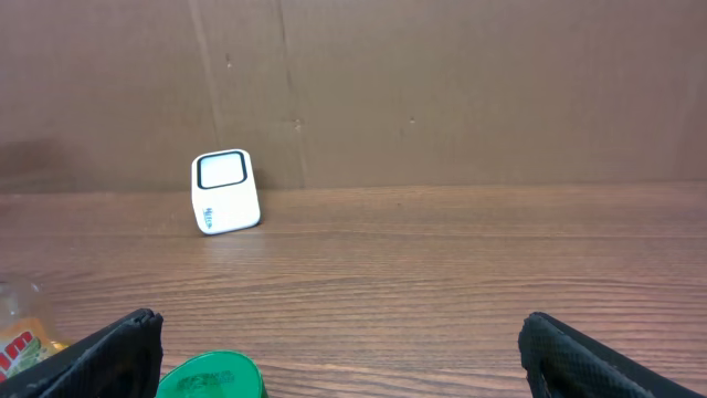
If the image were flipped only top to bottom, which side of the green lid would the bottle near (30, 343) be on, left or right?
Left.
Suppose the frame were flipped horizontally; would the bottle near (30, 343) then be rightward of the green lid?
Yes.
